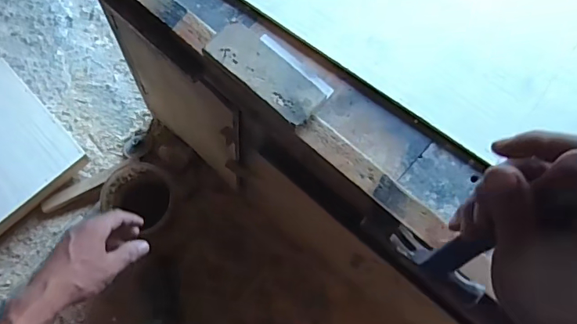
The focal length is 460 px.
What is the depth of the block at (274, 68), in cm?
71.1
